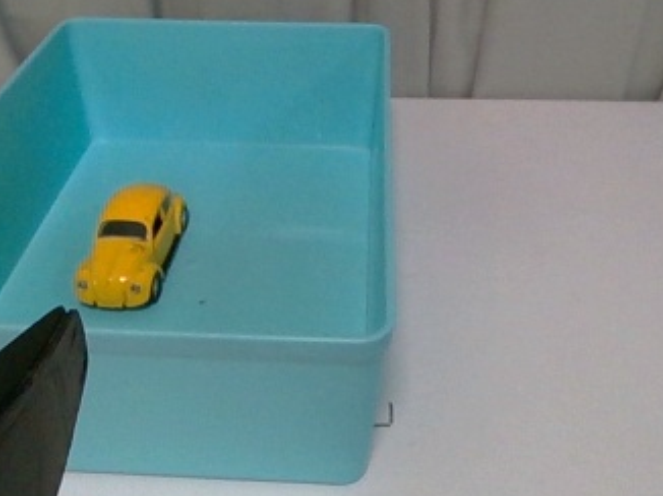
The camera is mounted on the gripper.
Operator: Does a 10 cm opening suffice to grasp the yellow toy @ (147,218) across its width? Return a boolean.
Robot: true
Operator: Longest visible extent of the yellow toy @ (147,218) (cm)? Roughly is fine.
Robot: approximately 8 cm
